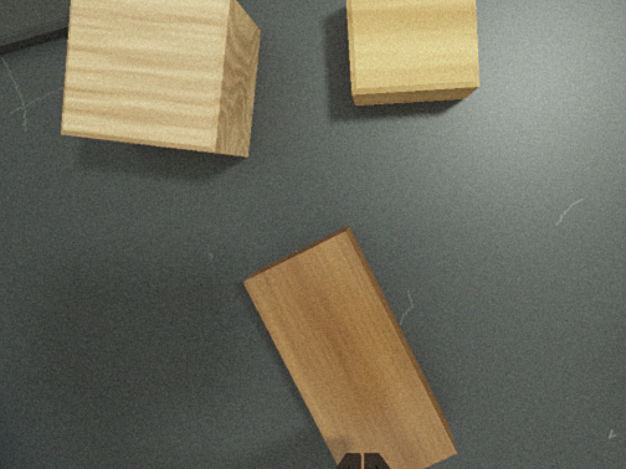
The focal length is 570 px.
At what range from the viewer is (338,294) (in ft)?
0.534

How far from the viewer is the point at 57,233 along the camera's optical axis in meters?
0.190

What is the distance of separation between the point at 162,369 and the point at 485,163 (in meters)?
0.123

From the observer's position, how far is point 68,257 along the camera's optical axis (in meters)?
0.190

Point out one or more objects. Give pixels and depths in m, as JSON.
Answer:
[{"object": "block", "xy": [350, 356], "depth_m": 0.164}, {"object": "cube", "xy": [159, 66], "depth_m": 0.141}]

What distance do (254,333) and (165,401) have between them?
37 millimetres

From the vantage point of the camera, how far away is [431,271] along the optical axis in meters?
0.178

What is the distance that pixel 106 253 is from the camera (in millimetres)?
189

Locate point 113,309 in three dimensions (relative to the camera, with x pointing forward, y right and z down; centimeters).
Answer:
(19.1, -6.4, 2.4)

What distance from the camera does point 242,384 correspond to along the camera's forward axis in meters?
0.189

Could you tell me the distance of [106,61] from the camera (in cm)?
14.3

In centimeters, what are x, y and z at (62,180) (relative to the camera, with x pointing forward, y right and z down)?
(18.8, -7.9, -1.7)

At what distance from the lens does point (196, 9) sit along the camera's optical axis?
0.139 metres
